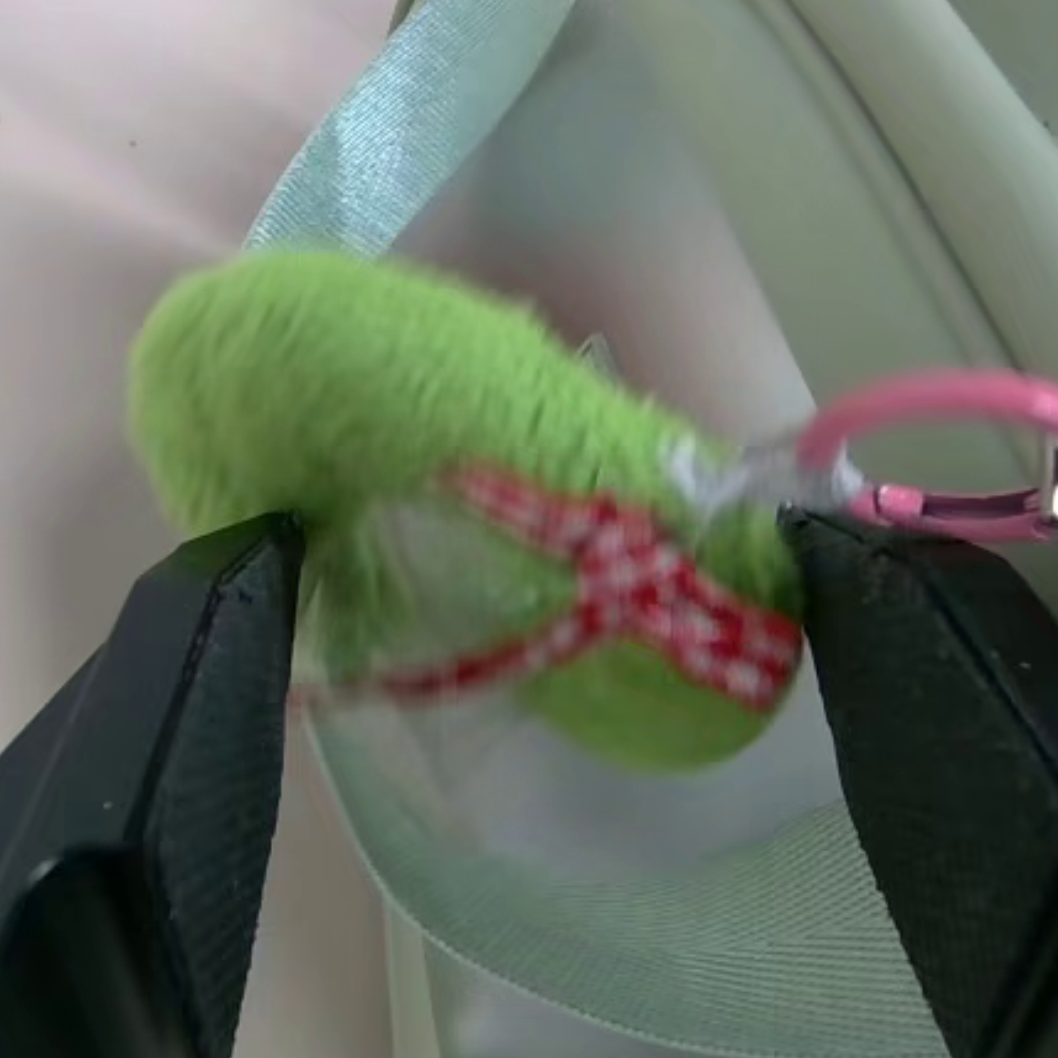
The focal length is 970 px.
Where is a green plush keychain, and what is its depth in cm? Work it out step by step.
Location: (346, 393)
Edges: (159, 306), (764, 724)
Size in pixels = √((764 - 159)² + (724 - 306)²) = 735 px
Physical size ≈ 7.3 cm
Distance from the camera = focal length · physical size / size in pixels = 970 · 7.3 / 735 = 9.6 cm
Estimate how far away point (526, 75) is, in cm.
14.1
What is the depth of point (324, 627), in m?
0.10
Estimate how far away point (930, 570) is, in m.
0.08
